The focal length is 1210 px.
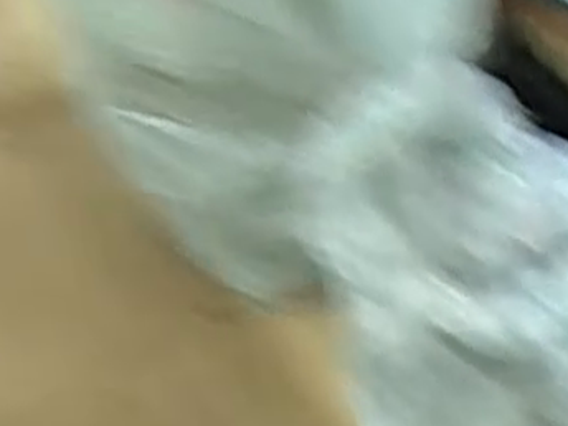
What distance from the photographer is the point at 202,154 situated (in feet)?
5.340

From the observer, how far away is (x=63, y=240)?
5.568 ft

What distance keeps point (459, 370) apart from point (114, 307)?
481 millimetres

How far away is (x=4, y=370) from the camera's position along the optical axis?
162.9 centimetres

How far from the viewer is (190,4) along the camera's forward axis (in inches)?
59.69

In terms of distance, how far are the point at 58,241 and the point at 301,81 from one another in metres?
0.439

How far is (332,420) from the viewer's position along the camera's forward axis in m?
1.602

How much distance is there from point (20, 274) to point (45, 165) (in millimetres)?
157

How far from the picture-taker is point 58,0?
1.643 m

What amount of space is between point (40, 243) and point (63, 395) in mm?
216

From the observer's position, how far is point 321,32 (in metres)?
1.467

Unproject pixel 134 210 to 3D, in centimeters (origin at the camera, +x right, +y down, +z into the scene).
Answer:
(-20.9, -0.4, 170.9)

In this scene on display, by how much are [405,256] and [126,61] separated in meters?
0.450

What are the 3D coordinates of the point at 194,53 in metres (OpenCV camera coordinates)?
(-0.115, -0.204, 1.548)

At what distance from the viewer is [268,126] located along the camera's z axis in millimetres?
1553

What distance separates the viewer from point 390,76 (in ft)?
4.787

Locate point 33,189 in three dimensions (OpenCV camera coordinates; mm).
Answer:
(-350, -35, 1715)
